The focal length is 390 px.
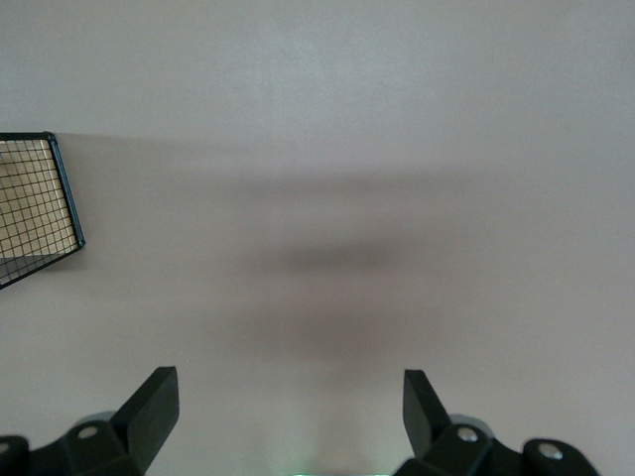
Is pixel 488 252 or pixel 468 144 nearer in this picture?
pixel 468 144

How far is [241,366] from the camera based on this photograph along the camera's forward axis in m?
0.592

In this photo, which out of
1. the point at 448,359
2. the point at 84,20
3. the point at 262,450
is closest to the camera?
the point at 84,20

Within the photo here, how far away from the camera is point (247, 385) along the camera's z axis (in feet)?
1.976

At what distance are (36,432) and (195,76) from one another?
0.640m

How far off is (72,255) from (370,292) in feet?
1.403

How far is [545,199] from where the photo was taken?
0.505 m

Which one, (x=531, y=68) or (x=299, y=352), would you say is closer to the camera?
(x=531, y=68)

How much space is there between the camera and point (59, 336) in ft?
1.915

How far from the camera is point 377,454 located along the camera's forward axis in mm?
639

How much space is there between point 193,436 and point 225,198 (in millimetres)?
412

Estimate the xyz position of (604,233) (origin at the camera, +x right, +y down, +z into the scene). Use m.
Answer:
(0.387, -0.008, 0.517)

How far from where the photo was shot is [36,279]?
1.822 ft

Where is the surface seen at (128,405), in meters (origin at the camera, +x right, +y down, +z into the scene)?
(-0.061, 0.053, 0.121)

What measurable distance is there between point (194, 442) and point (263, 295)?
0.995 feet

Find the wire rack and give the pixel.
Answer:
[40, 202]

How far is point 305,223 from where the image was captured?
0.521m

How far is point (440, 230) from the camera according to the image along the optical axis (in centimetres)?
52.0
